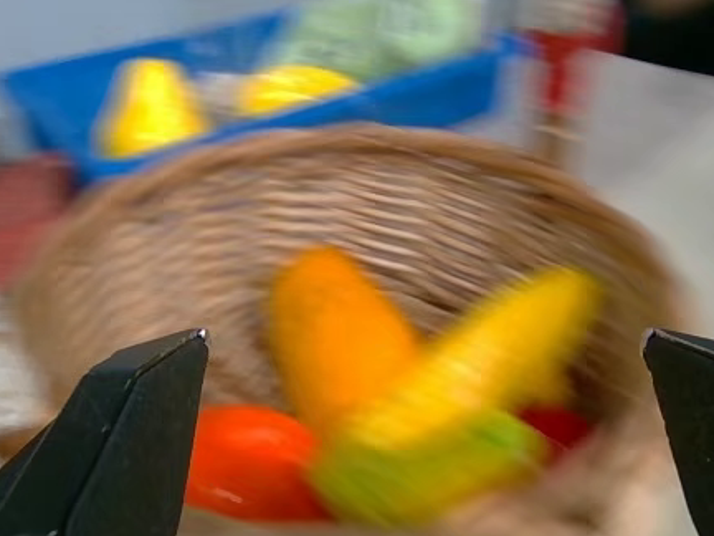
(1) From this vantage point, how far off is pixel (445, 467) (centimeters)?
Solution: Roughly 15.4 cm.
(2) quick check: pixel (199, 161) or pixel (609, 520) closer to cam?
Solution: Pixel (609, 520).
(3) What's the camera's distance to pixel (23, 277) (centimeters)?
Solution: Roughly 19.2 cm.
